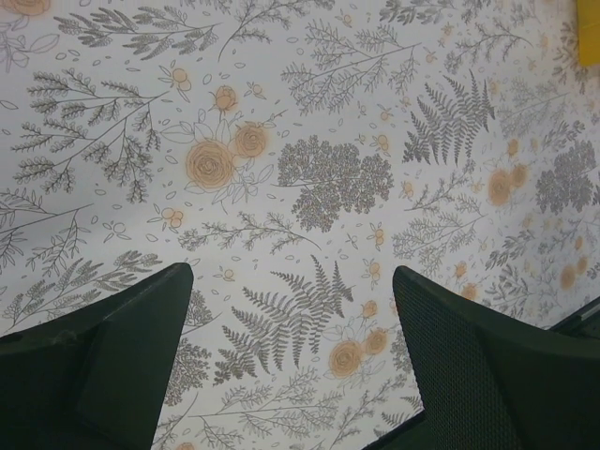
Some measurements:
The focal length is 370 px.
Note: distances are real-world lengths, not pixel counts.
Prompt: How far is pixel (x=80, y=161) located from pixel (x=63, y=15)? Tell me briefly.
Response: Around 3.9 in, point to point.

Prompt: pixel (x=373, y=389) further than 20 in from cam
Write 1 for yes and 0 for no.
Response: 0

Prompt: Distance of pixel (x=80, y=161) from the lens? Tell me briefly.
Response: It's roughly 10.2 in from the lens.

Prompt: Tell me the distance from the camera to pixel (x=396, y=201). Tell me briefly.
Response: Roughly 15.3 in from the viewpoint.

Prompt: What's the camera's distance to pixel (x=63, y=15)? Tell me briefly.
Response: Approximately 9.7 in.

Prompt: Any idea how far pixel (x=396, y=201) is from pixel (x=132, y=60)? Tell me briefly.
Response: Around 10.8 in.

Prompt: Relative to the camera, is pixel (x=456, y=197) farther off than pixel (x=439, y=322)? Write 1 for yes and 0 for no.
Response: 1

